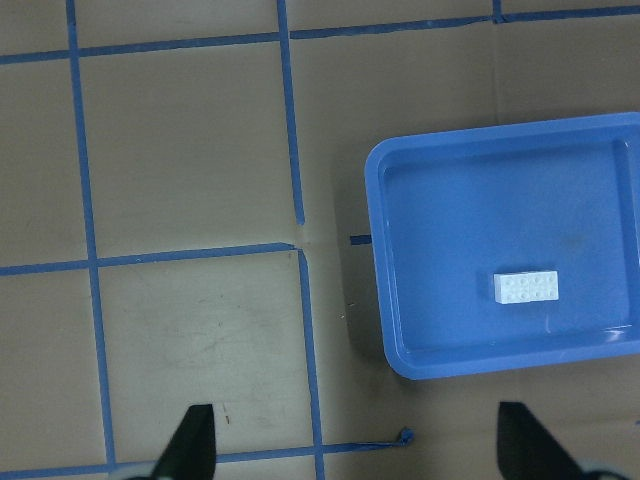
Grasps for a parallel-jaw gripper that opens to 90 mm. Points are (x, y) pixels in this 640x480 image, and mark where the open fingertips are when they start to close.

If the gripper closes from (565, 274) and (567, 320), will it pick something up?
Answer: No

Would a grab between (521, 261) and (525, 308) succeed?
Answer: Yes

